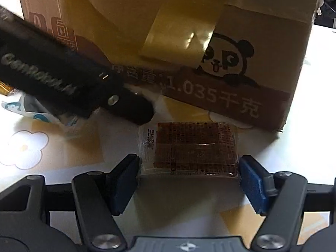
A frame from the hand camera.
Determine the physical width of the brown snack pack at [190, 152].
0.029 metres
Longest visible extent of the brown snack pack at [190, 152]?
0.052 metres
